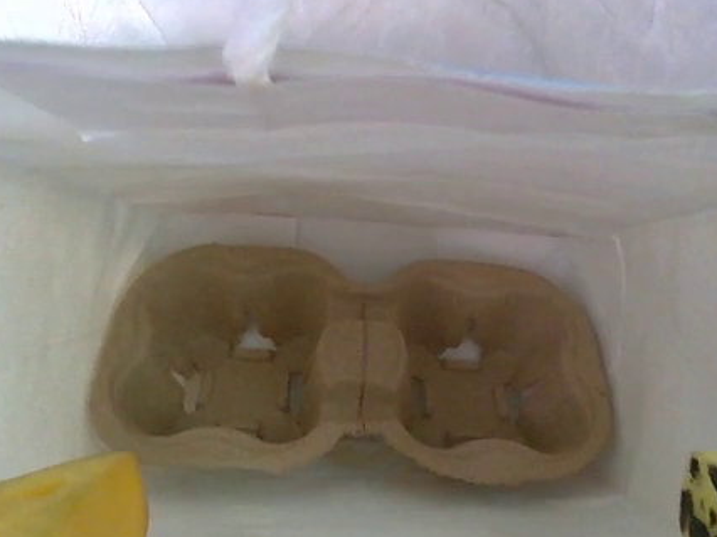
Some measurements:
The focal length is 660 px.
Pixel (313, 330) is less than 70 centimeters from camera, true? (Y/N)
Answer: Y
What's the depth to the pulp carrier at (352, 369)? Report lengths in cm. Just the number.
Answer: 27.9
Estimate depth: pixel (108, 521). Report lengths in cm. Just the number.
Answer: 8.7
nearer the camera? pixel (132, 433) or pixel (525, 423)
Answer: pixel (132, 433)
What's the distance to pixel (313, 425) from the camera position? Report lengths in cm. Just the number.
Answer: 27.6
Give me the range from the camera to pixel (142, 399). Report lengths in cm. Just the number.
Answer: 29.5
